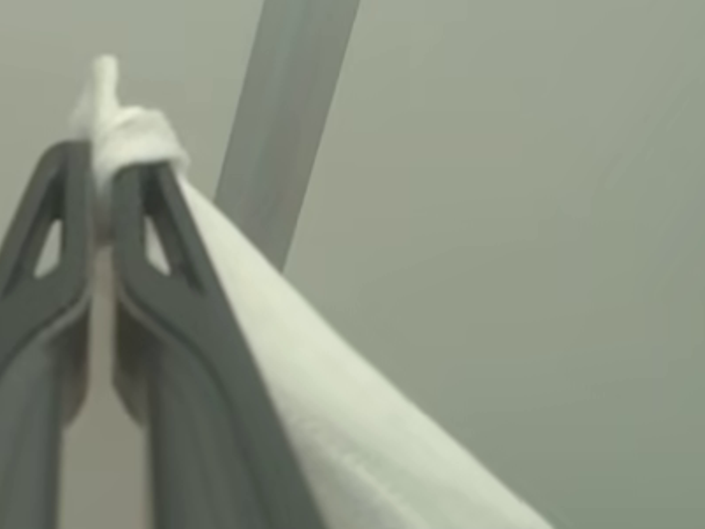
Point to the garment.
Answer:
[407,500]

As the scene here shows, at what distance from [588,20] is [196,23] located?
0.283 metres

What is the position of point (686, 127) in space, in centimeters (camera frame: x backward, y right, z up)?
(-70.4, 23.0, 10.2)

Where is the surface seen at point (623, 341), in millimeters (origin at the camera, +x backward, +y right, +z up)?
(-764, 196, -54)

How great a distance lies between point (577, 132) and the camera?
26.16 inches

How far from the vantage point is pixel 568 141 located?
0.664 metres

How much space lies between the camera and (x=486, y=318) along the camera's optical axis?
737mm

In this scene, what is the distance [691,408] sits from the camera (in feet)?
2.682

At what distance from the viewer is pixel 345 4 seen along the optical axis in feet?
1.876

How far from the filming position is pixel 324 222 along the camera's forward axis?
632 mm

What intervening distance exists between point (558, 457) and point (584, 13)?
14.69 inches

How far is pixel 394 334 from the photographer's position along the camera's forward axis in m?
0.705

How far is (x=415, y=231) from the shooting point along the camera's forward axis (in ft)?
2.203

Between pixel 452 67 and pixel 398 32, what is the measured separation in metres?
0.050
